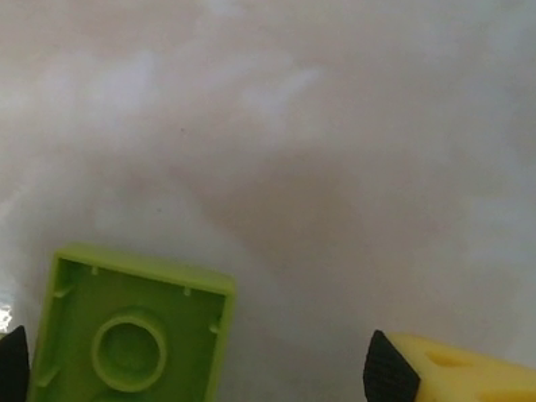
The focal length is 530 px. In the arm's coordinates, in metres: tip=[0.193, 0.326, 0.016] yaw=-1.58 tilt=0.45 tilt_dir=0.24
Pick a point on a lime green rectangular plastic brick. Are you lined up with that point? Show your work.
Lime green rectangular plastic brick: pixel (132, 335)
Going straight down, the gripper lands at: (195, 360)
Error right in the picture ~ -0.011 m
Error up in the picture ~ 0.005 m
Picture right, in the arm's axes = (cos(yaw), sin(yaw)) = (cos(-1.58), sin(-1.58)) = (-0.009, -1.000)
Picture up, in the arm's axes = (-sin(yaw), cos(yaw)) = (1.000, -0.009)
Move = error right * picture right + error up * picture up = -0.011 * (-0.009, -1.000) + 0.005 * (1.000, -0.009) = (0.005, 0.011) m
Target = tip + move = (0.193, 0.326) + (0.005, 0.011) = (0.198, 0.337) m
Length of the move = sqrt(0.005**2 + 0.011**2) = 0.012 m
Lined up (within 0.02 m)? 0.012 < 0.02, so yes
